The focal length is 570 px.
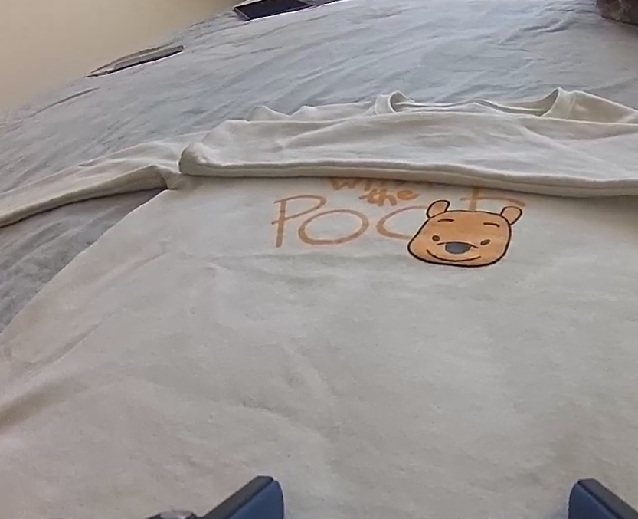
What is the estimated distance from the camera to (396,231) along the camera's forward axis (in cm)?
27.8

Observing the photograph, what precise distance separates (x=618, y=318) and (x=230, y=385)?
15.0 centimetres

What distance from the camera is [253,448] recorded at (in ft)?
0.588

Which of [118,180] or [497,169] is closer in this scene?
[497,169]

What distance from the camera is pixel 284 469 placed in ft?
0.554

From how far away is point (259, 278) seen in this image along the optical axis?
10.54 inches

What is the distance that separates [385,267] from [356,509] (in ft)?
0.408

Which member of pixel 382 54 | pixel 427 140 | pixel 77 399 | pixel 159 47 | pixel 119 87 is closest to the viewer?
pixel 77 399

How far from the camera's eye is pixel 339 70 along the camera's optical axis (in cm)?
63.3

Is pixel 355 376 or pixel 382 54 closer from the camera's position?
pixel 355 376

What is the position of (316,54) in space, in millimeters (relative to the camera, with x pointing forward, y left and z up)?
(747, 11, 280)

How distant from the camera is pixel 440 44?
685 mm

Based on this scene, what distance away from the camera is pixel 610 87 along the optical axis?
0.453 metres

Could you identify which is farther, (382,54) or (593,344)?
(382,54)

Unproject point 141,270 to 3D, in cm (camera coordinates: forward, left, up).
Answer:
(30.2, 9.7, -0.4)

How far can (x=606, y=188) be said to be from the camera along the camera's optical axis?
0.266 m

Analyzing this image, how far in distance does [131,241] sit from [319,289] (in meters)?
0.147

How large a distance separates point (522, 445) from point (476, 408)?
21 mm

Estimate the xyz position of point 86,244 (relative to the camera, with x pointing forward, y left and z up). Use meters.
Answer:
(0.360, 0.156, 0.014)

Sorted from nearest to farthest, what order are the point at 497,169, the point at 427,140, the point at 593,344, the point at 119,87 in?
the point at 593,344 < the point at 497,169 < the point at 427,140 < the point at 119,87

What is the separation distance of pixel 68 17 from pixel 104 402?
79.77 inches

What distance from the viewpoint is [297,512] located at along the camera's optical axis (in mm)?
154

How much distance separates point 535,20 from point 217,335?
78.3 centimetres
